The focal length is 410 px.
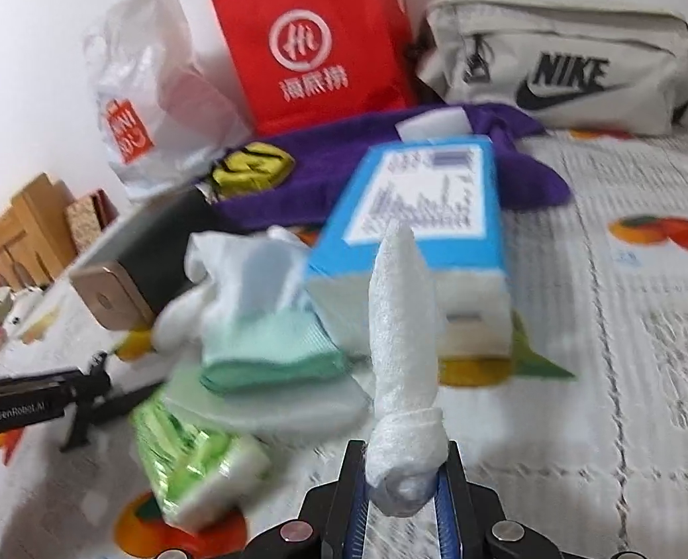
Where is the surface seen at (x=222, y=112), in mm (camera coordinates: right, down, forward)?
(-187, -255, 562)

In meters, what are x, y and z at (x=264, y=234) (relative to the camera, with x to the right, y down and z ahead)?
(-0.072, -0.041, 0.363)

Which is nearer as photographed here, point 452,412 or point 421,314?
point 421,314

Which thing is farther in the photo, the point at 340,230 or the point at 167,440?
the point at 340,230

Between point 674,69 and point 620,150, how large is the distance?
6.02 inches

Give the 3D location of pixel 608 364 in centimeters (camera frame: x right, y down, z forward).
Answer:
(12.1, 3.6, 15.6)

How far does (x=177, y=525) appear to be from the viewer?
5.53 inches

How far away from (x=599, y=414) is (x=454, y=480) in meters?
0.096

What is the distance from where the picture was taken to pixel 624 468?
116 millimetres

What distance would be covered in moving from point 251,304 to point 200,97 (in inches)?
17.55

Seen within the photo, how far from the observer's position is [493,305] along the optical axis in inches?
6.41

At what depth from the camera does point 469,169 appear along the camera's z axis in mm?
221

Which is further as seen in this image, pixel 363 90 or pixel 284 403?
pixel 363 90

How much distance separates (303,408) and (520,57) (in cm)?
43.6

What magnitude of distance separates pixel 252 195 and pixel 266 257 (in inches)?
4.57

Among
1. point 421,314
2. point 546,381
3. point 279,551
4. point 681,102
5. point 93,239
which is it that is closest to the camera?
point 279,551

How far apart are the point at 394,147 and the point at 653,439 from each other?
0.240m

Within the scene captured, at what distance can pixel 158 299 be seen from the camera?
0.304 meters

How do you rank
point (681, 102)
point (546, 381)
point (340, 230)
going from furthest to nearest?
point (681, 102), point (340, 230), point (546, 381)

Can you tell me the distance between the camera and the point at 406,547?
123mm

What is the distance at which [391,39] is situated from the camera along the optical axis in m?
0.446

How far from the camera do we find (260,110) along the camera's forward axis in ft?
1.829

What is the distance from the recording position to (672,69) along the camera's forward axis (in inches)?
12.54
